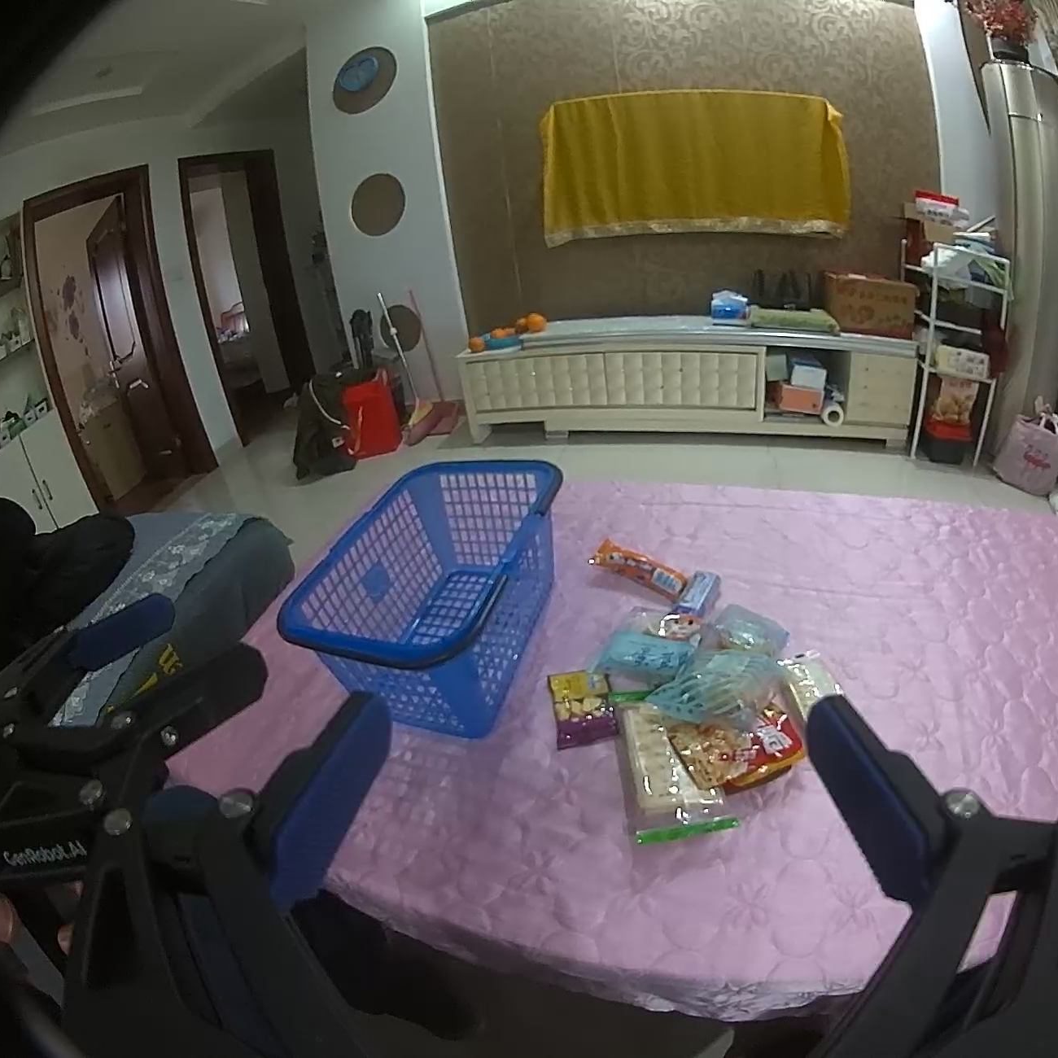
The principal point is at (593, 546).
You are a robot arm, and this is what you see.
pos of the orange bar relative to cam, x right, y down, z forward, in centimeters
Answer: 3.9, 1.6, 48.3
